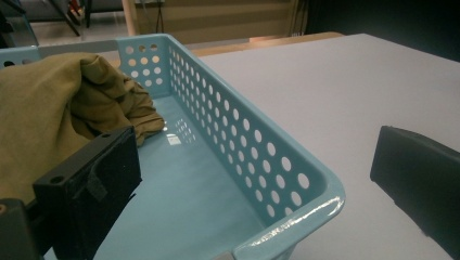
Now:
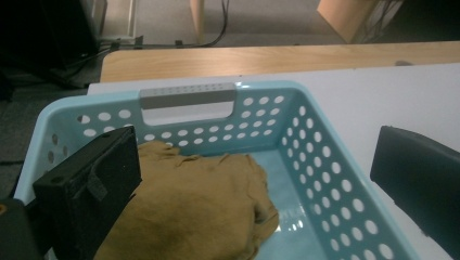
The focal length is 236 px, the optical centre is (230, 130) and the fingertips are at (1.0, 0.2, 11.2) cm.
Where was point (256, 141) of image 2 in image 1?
[153, 90]
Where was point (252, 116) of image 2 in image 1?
[138, 64]
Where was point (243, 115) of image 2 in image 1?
[130, 63]
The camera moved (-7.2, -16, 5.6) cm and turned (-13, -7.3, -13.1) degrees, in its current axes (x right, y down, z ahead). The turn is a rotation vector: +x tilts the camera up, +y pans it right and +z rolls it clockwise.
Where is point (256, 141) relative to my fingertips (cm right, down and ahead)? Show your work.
In image 1: (153, 90)
Lens distortion: small
Corrected for the turn = (153, 90) rotated by (13, 7.3, 13.1) degrees = (198, 20)
Shift in y = 20 - 141 = -121 px
Pixels from centre = 20 - 130 = -110 px
Depth = (focal length × move down - pixels from centre × move ahead) / shift = (236 × (-16) - (-110) × 5.6) / (-121) = (-3776 - (-616)) / (-121) = -3160 / (-121) = 26.1 cm
Right of the camera = (x - centre x) × depth / focal length = (256 - 230) × 26.1 / 236 = 2.9 cm
Down from the camera = (y - centre y) × depth / focal length = (141 - 130) × 26.1 / 236 = 1.2 cm
From the fingertips = (right, down, depth) - fingertips = (2.9, 1.2, 26.1) - (1.0, 0.2, 11.2) = (1.9, 1.0, 14.9) cm
Between the fingers? no
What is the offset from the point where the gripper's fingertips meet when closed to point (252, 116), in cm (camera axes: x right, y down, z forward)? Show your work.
In image 1: (138, 64)
Lens distortion: small
Corrected for the turn = (138, 64) rotated by (13, 7.3, 13.1) degrees = (188, -12)
Shift in y = -12 - 116 = -128 px
Pixels from centre = -12 - 130 = -142 px
Depth = (focal length × move down - pixels from centre × move ahead) / shift = (236 × (-16) - (-142) × 5.6) / (-128) = (-3776 - (-795.2)) / (-128) = -2980.8 / (-128) = 23.3 cm
Right of the camera = (x - centre x) × depth / focal length = (252 - 230) × 23.3 / 236 = 2.2 cm
Down from the camera = (y - centre y) × depth / focal length = (116 - 130) × 23.3 / 236 = -1.4 cm
From the fingertips = (right, down, depth) - fingertips = (2.2, -1.4, 23.3) - (1.0, 0.2, 11.2) = (1.2, -1.6, 12.1) cm
Between the fingers? no
